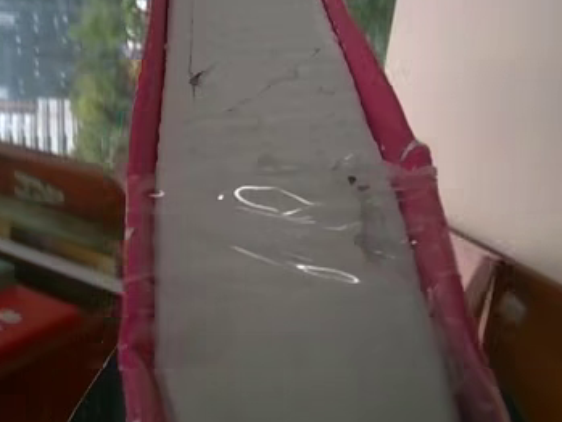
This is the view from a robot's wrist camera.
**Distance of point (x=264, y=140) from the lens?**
0.089 meters

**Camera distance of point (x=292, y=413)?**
0.063 meters

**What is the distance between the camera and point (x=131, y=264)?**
0.072 meters

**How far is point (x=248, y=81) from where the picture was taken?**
0.101 meters

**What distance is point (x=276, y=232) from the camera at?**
0.076 meters

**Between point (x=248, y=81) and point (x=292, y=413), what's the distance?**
0.056 meters

